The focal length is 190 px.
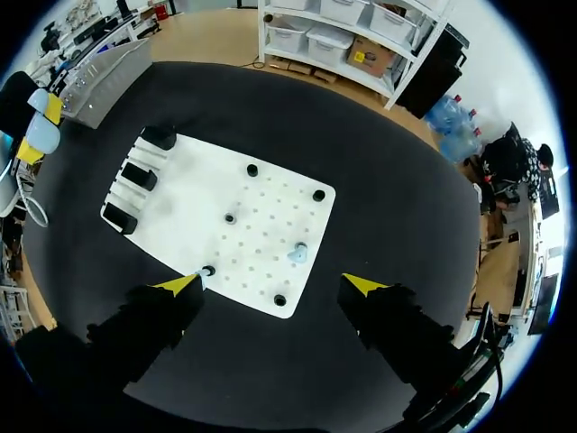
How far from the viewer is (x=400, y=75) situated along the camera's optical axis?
1.136 meters

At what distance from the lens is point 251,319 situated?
18.5cm

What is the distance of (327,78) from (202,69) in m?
1.351

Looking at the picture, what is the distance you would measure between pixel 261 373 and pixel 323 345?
8.3cm

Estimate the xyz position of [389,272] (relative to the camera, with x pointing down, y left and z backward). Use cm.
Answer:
(8.0, -14.4, -20.4)

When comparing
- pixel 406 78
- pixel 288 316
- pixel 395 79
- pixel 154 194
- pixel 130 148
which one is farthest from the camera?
pixel 395 79

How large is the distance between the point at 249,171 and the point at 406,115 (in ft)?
5.756

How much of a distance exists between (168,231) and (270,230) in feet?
0.394

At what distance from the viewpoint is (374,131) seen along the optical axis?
0.254 meters

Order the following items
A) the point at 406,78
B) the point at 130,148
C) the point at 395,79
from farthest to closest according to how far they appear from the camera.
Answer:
the point at 395,79
the point at 406,78
the point at 130,148

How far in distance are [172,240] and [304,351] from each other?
7.89 inches

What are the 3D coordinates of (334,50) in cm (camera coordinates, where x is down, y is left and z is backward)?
(-113.2, -40.5, -95.3)

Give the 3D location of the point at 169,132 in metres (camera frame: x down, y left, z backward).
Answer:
(-0.094, 0.129, -0.189)

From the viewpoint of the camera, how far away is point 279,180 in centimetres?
21.7

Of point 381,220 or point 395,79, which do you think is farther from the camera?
point 395,79

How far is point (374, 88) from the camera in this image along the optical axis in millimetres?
1126

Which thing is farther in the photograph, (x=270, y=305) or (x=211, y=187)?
(x=211, y=187)

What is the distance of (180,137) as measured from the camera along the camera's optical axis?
8.86 inches

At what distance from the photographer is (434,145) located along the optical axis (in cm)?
118.6

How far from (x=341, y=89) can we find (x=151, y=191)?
156.7cm

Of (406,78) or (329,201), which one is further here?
(406,78)

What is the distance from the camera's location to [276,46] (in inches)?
44.32

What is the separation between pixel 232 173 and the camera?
0.216 metres
